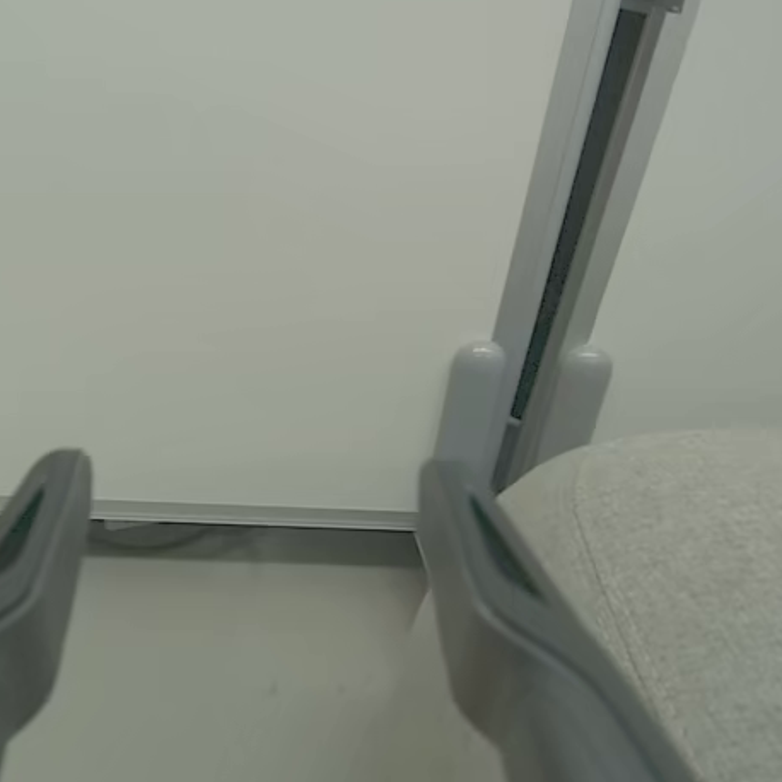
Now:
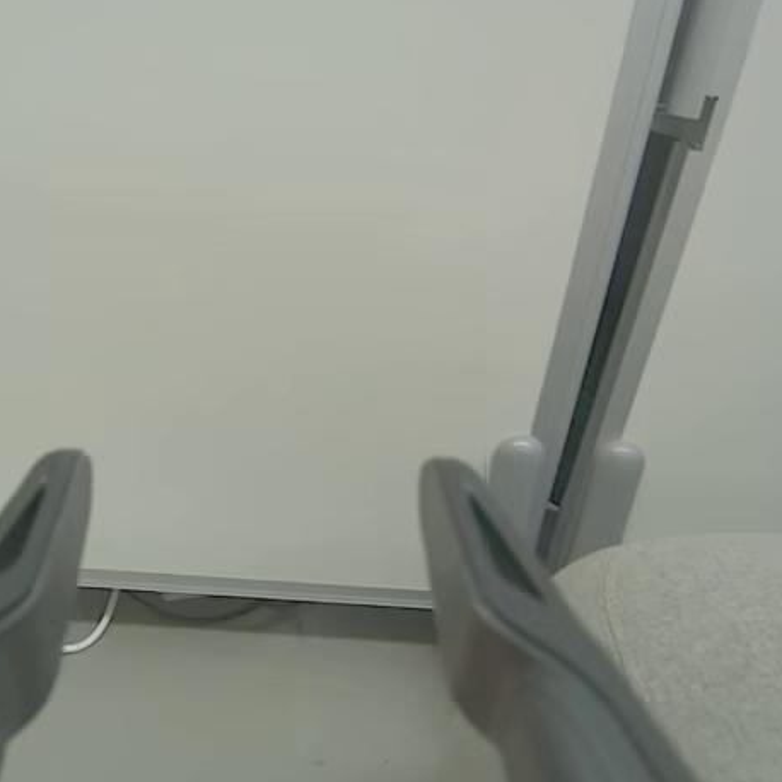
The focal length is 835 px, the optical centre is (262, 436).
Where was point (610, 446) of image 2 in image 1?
[576, 351]
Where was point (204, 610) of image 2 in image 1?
[149, 539]
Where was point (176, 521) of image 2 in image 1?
[113, 443]
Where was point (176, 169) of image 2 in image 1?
[91, 38]
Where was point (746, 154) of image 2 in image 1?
[730, 17]
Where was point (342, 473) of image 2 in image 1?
[290, 387]
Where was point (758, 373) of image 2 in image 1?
[736, 267]
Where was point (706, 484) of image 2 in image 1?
[677, 390]
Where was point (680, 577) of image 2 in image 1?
[661, 476]
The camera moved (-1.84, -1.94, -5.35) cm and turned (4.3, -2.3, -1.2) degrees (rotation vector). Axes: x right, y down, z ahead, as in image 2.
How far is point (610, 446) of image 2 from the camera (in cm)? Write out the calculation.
Same point in image 1: (576, 351)
Lens distortion: small
Without the rotation = (576, 351) rotated by (-4.3, 2.3, 1.2) degrees = (614, 420)
Shift in y = 420 - 446 = -26 px
Pixels from centre = 420 - 436 = -16 px
Depth = (focal length * move down - pixels from centre * move ahead) / shift = (835 * (-1.94) - (-16) * (-5.35)) / (-26) = (-1619.9 - 85.6) / (-26) = -1705.5 / (-26) = 65.6 cm
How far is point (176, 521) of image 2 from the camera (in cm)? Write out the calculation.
Same point in image 1: (113, 443)
Lens distortion: small
Without the rotation = (113, 443) rotated by (-4.3, 2.3, 1.2) degrees = (146, 503)
Shift in x = 146 - 176 = -30 px
Pixels from centre = 146 - 262 = -116 px
Depth = (focal length * move right - pixels from centre * move ahead) / shift = (835 * (-1.84) - (-116) * (-5.35)) / (-30) = (-1536.4 - 620.6) / (-30) = -2157 / (-30) = 71.9 cm
